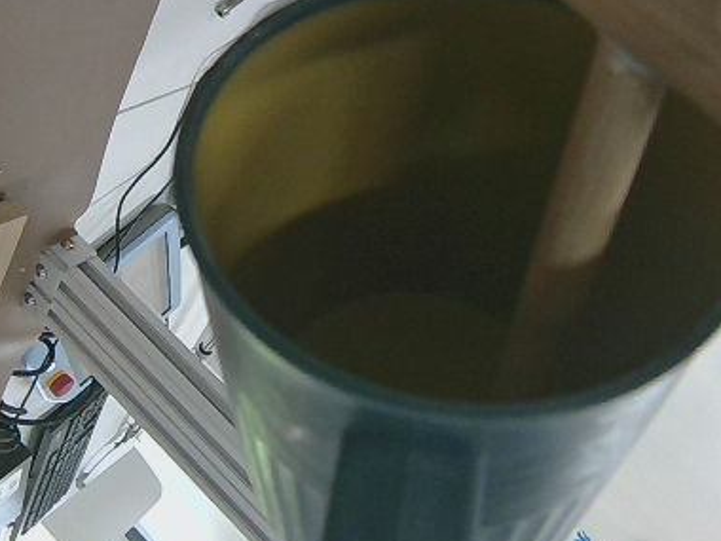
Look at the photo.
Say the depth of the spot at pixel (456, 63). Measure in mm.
Roughly 158 mm.
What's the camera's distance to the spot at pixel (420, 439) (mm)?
Roughly 106 mm.
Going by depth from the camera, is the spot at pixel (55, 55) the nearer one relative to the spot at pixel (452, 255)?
Nope.
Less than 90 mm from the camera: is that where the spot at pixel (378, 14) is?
Nope.
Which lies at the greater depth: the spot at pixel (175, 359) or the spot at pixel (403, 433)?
The spot at pixel (175, 359).
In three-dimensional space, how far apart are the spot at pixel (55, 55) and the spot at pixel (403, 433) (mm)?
Roughly 394 mm.
